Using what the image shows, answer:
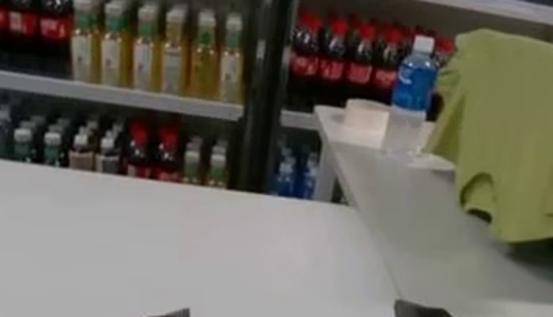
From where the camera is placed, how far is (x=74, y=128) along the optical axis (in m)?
1.44

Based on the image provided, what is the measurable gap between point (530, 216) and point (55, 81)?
110.7 cm

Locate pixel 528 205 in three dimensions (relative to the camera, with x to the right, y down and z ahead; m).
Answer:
(0.259, 0.048, 0.517)

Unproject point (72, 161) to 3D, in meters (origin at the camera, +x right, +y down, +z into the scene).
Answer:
(-0.526, 0.010, 1.329)

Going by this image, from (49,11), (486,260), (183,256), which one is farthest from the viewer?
(49,11)

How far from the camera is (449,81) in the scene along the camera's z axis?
815 millimetres

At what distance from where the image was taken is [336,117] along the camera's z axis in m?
1.11

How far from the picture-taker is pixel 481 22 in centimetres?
152.4

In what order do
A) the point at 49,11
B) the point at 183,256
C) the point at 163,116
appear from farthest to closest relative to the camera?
the point at 163,116 → the point at 49,11 → the point at 183,256

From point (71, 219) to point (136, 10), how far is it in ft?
3.12

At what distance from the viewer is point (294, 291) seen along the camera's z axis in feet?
1.47

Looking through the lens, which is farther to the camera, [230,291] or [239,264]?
[239,264]

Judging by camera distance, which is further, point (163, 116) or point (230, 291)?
point (163, 116)

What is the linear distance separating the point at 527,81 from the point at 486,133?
0.345ft

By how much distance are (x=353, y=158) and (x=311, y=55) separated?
0.52 metres

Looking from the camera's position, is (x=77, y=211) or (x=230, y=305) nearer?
(x=230, y=305)

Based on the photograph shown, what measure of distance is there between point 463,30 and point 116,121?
3.456 ft

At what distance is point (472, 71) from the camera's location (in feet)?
2.48

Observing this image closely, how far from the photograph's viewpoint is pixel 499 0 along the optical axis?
4.194 feet

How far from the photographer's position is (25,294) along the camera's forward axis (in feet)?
1.26

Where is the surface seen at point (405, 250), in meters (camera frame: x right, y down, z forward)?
(0.144, 0.104, 0.565)

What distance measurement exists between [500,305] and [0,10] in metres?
1.23

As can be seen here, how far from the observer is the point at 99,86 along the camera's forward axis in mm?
1260
